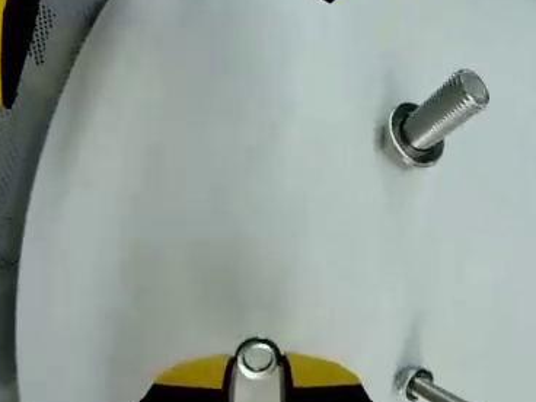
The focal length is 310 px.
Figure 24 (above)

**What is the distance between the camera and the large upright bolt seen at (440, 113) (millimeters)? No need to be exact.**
Looks like 118 mm.

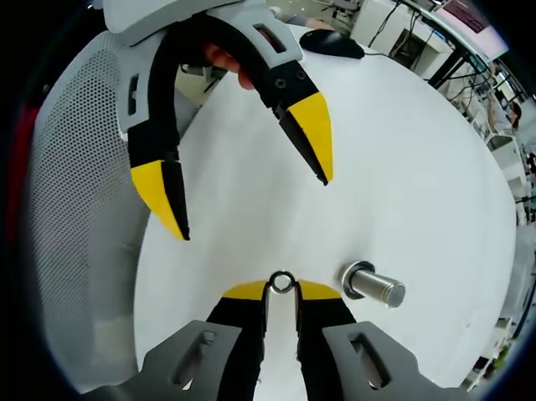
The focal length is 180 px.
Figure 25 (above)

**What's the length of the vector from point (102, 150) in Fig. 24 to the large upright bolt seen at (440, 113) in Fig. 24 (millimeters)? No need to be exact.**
169 mm or so.

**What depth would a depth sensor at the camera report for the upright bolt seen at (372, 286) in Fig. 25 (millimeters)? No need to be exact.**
Maybe 97 mm.

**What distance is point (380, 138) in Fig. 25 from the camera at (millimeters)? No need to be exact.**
I'd estimate 169 mm.

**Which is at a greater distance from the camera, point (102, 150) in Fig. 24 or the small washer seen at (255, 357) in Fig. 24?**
That would be point (102, 150) in Fig. 24.

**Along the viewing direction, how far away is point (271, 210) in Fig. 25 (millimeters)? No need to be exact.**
Roughly 154 mm from the viewpoint.

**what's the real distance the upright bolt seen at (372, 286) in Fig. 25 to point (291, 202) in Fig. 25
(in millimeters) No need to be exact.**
Estimated: 96 mm.

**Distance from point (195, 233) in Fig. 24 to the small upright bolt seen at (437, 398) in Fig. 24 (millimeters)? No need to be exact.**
Around 138 mm, point to point.

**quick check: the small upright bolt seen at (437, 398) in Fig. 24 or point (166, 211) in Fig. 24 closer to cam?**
Should be the small upright bolt seen at (437, 398) in Fig. 24.

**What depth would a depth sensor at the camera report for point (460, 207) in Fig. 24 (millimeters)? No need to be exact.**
161 mm or so.

